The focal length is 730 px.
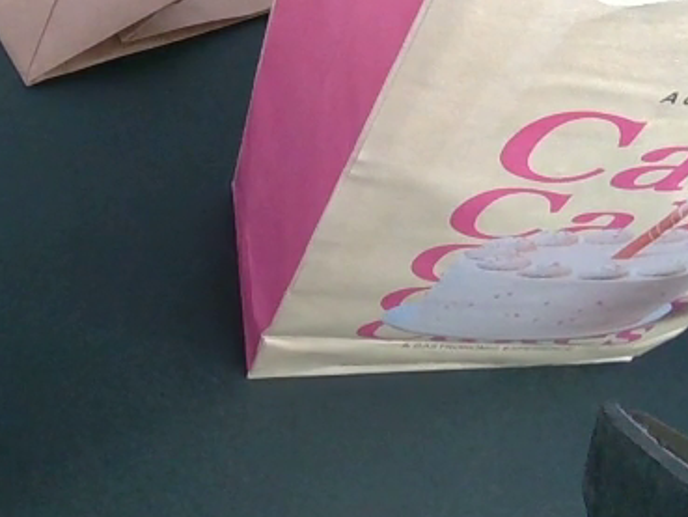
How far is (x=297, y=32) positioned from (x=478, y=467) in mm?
226

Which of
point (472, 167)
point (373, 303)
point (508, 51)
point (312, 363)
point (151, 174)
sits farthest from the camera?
point (151, 174)

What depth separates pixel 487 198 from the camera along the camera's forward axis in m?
0.204

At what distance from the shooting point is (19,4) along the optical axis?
41.3cm

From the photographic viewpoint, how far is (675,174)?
19.7 centimetres

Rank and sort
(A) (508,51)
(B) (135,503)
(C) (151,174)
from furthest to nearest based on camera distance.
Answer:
1. (C) (151,174)
2. (B) (135,503)
3. (A) (508,51)

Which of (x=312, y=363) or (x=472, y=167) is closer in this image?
(x=472, y=167)

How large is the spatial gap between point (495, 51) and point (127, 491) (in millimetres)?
250

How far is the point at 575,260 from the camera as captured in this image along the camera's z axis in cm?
24.5

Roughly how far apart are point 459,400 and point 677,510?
0.301 m

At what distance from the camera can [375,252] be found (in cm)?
23.5

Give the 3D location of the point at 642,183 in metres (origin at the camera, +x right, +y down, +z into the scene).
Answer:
(0.080, -0.020, 0.201)

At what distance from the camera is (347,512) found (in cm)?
33.5

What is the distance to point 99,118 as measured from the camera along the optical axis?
0.400 meters

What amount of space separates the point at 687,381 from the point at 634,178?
0.842ft

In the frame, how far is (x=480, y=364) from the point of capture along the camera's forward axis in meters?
0.381

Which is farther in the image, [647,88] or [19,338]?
[19,338]

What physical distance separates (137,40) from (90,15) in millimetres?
30

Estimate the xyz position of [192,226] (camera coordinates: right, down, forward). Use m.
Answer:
(-0.080, -0.017, 0.383)

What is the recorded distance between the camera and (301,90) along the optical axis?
0.240 m

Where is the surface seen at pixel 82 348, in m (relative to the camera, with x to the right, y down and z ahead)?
(-0.122, 0.042, 0.338)

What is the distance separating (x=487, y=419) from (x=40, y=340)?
8.60 inches

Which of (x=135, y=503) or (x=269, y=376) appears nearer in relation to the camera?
(x=135, y=503)
